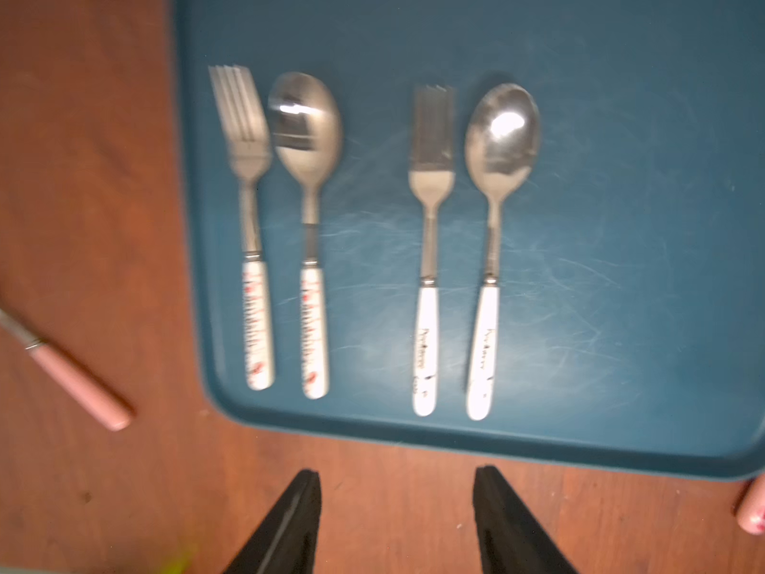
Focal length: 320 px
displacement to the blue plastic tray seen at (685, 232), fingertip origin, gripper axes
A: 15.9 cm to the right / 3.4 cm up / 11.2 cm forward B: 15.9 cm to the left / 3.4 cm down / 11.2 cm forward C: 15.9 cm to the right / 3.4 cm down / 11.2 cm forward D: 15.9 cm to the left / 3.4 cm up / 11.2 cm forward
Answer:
A
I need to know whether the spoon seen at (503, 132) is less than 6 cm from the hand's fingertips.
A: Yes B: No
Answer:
B
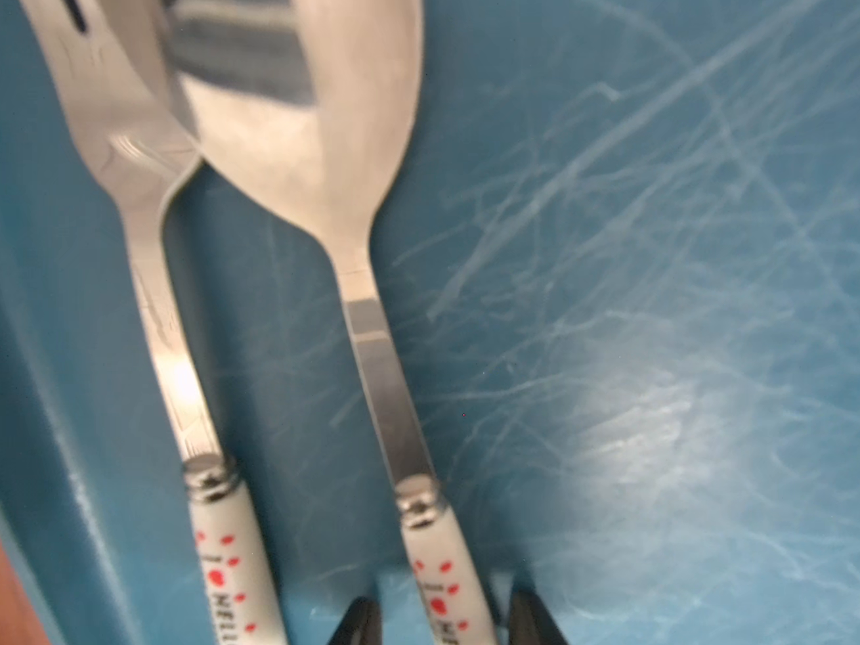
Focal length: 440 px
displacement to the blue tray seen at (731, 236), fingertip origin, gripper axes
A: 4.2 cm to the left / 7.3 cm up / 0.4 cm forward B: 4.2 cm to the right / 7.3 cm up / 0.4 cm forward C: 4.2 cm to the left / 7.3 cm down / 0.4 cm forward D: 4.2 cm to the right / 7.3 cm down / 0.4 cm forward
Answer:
B
